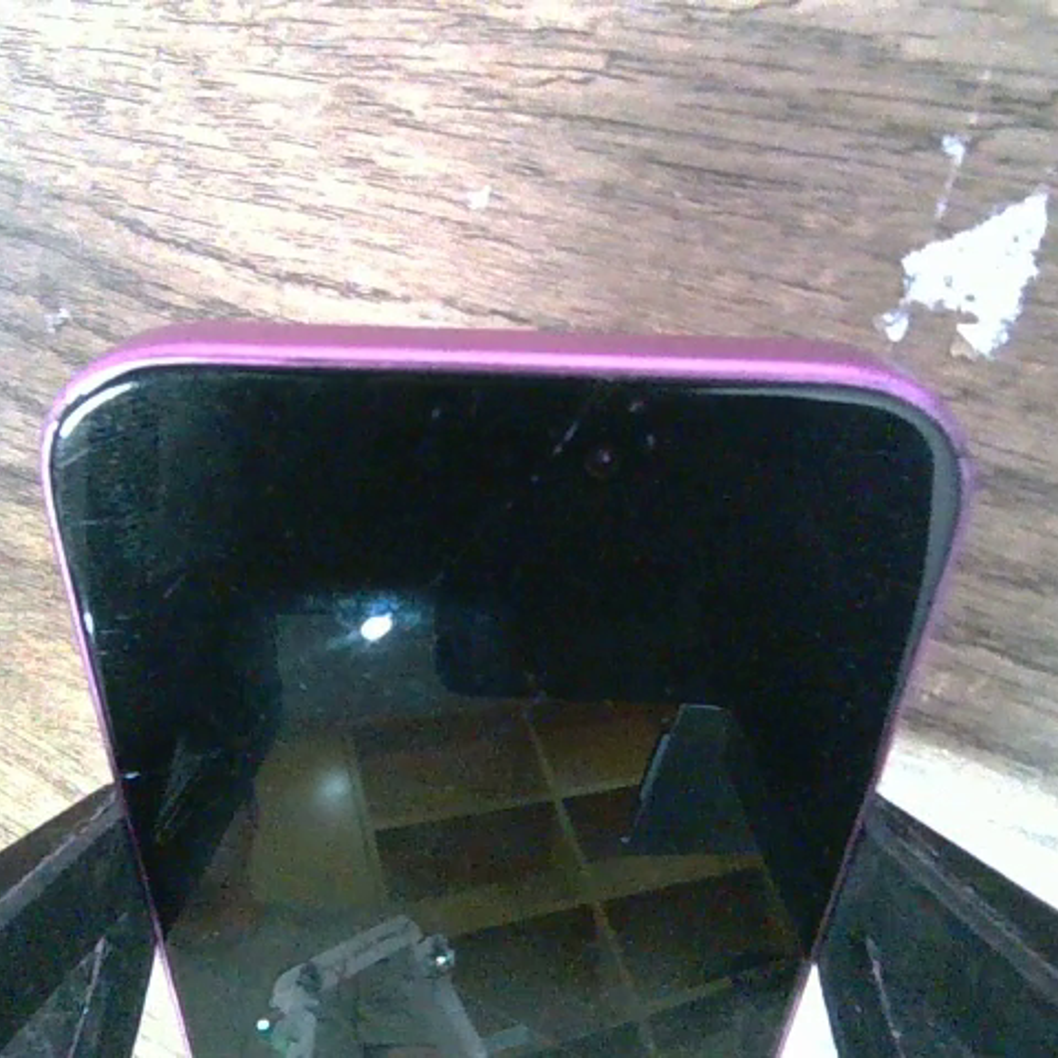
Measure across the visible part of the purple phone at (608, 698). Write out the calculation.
Real size ≈ 7.1 cm
Edge pixels: (94, 686), (896, 705)
Size in pixels = √((896 - 94)² + (705 - 686)²) = 802 px
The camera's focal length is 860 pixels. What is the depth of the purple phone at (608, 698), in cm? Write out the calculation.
Distance from the camera = focal length · real size / size in pixels = 860 · 7.1 / 802 = 7.6 cm
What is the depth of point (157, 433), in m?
0.067
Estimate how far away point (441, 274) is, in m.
0.130
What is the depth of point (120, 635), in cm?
7.5
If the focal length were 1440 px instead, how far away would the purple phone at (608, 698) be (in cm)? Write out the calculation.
Distance from the camera = focal length · real size / size in pixels = 1440 · 7.1 / 802 = 12.7 cm
